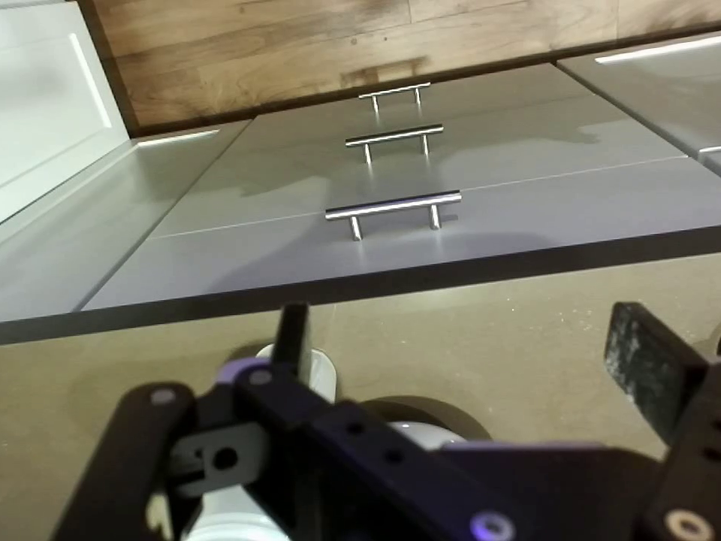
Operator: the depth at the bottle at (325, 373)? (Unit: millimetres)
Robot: 436 mm
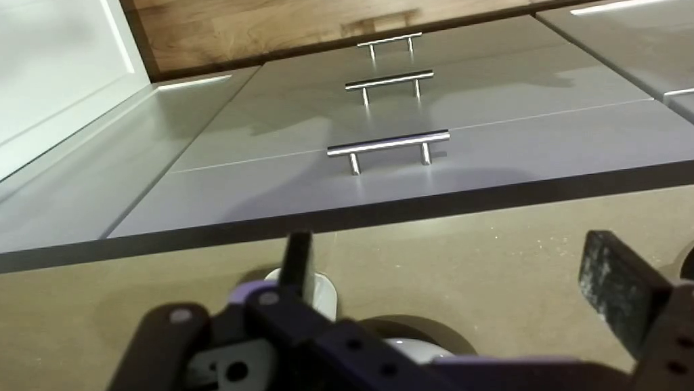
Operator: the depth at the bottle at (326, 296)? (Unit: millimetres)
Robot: 434 mm
